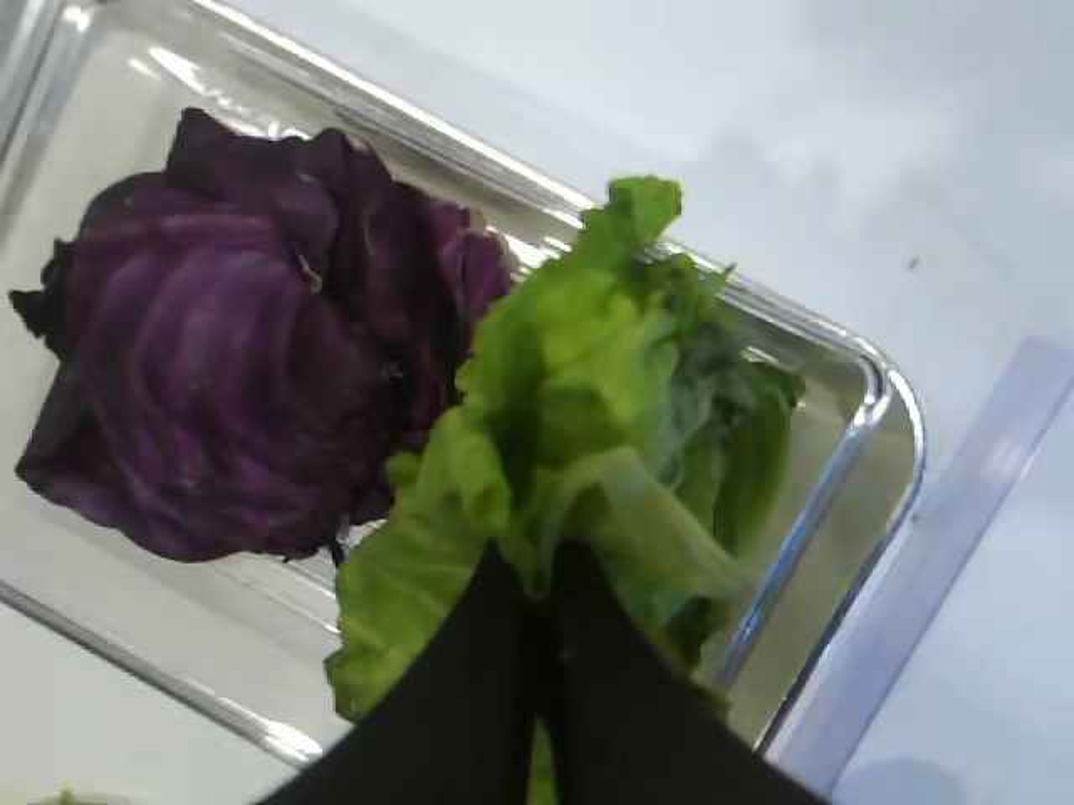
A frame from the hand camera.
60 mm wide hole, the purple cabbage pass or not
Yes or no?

no

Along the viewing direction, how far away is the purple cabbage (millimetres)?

182 mm

